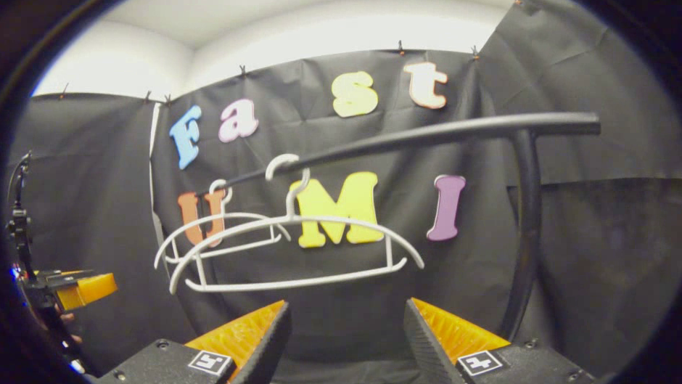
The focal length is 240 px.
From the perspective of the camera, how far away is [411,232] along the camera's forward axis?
835 millimetres

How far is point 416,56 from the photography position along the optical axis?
0.94 m

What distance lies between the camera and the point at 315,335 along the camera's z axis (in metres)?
0.86

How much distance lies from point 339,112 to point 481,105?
26.87 inches

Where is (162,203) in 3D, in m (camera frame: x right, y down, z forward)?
(-0.903, 0.038, 0.923)

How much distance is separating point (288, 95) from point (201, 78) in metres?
0.45

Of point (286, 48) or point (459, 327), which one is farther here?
point (286, 48)

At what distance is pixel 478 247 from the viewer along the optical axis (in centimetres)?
80.0

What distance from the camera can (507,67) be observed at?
2.117ft

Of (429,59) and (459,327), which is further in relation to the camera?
(429,59)

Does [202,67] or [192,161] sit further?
[192,161]

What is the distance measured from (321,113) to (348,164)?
0.28 meters

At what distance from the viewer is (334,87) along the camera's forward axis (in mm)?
935

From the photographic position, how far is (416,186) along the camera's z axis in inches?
33.83

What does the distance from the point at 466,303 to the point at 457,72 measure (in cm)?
122.4

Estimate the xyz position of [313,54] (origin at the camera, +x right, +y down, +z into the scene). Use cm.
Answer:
(-12.4, -70.0, 85.8)

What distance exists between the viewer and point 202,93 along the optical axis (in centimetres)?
97.1
